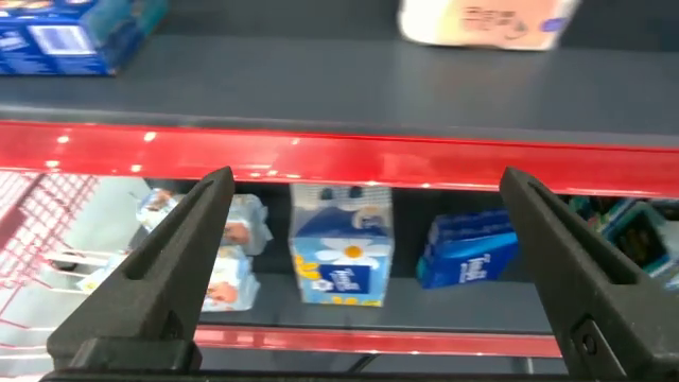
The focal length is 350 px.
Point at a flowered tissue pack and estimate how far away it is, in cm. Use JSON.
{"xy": [343, 226], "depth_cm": 46.4}
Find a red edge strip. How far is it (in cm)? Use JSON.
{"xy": [96, 149], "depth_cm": 25.8}
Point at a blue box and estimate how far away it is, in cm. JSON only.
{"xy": [472, 244], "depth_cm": 52.7}
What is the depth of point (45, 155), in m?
0.261
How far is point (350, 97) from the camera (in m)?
0.289
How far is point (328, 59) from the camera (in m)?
0.331
